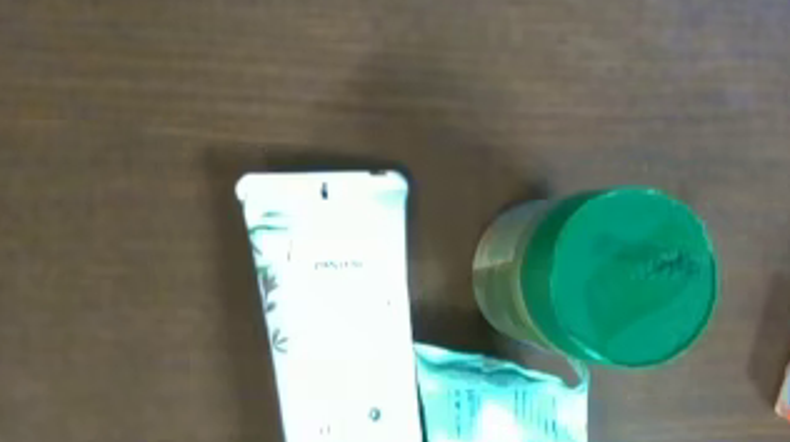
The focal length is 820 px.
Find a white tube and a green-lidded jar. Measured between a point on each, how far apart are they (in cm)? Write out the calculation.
White tube: at (326, 216), depth ≈ 34.1 cm
Green-lidded jar: at (593, 260), depth ≈ 28.9 cm
Gap in the image plane ≈ 9.6 cm
Depth gap = 34.1 - 28.9 = 5.2 cm
Straight-line distance = √(gap in the image plane² + depth gap²) = √(9.6² + 5.2²) = 10.9 cm
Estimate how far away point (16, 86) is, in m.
0.346
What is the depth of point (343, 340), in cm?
33.1
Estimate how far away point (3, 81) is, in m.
0.345
